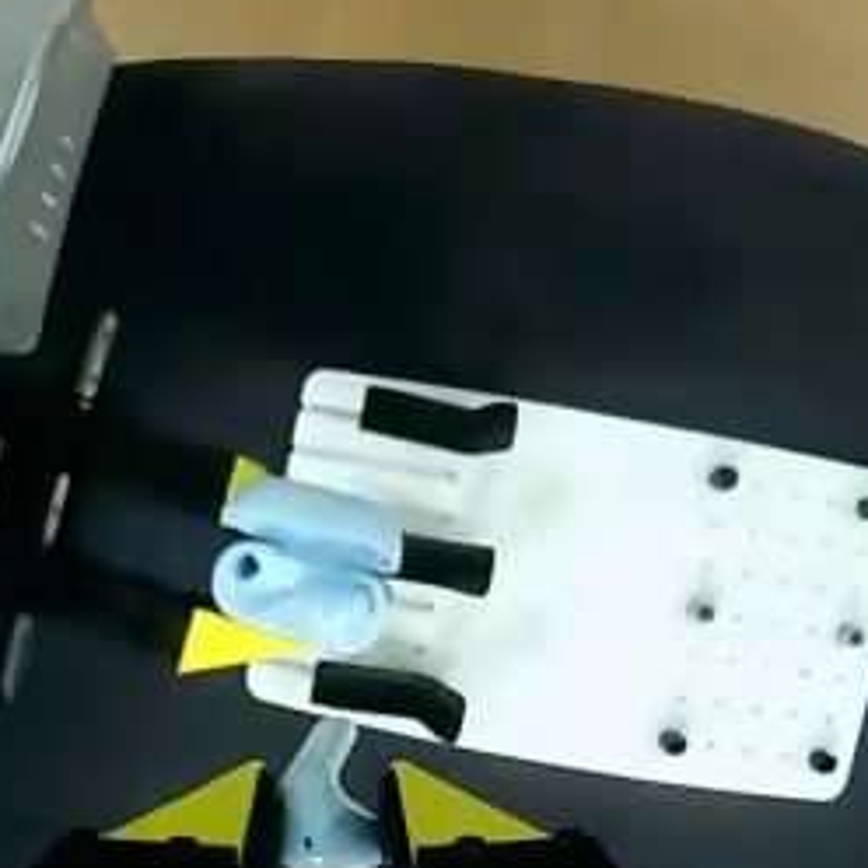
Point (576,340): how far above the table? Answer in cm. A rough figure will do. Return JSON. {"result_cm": 0}
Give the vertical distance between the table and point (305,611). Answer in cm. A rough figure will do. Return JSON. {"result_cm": 14}
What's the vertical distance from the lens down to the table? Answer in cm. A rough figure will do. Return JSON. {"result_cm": 34}
